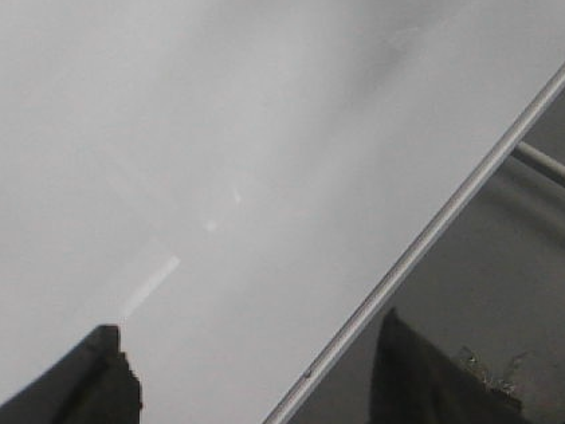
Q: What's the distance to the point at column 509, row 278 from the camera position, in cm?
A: 120.8 centimeters.
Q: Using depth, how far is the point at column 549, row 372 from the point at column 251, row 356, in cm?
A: 87.7 centimeters.
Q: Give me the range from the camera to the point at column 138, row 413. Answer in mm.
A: 121 millimeters.
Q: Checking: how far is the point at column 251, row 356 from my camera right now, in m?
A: 0.414 meters.
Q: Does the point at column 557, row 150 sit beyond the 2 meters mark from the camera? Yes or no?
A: No.
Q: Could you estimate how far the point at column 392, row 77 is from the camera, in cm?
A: 42.9 centimeters.
